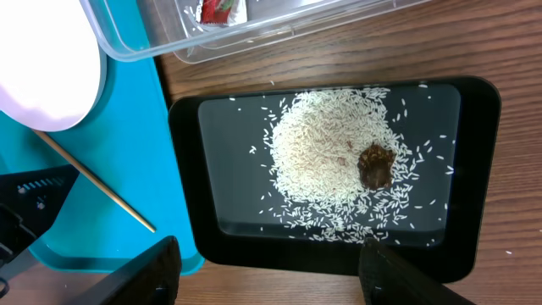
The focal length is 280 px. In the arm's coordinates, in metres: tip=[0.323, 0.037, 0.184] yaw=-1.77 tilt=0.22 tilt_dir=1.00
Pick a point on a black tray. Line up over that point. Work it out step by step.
Black tray: at (217, 130)
Going straight down, the gripper lands at: (309, 123)
Offset right in the image ≈ -0.097 m
Offset up in the image ≈ -0.014 m
Image right, in the arm's axes = (cos(yaw), sin(yaw)) = (cos(-1.77), sin(-1.77)) = (-0.198, -0.980)
Image up, in the arm's axes = (-sin(yaw), cos(yaw)) = (0.980, -0.198)
Move = offset right · image right + offset up · image up = -0.097 · (-0.198, -0.980) + (-0.014) · (0.980, -0.198) = (0.005, 0.098) m
Goal = tip + move = (0.323, 0.037) + (0.005, 0.098) = (0.328, 0.135) m
Distance to move = √(0.005² + 0.098²) = 0.098 m
Lined up before moving (within 0.02 m)? 0.098 ≥ 0.02, so no
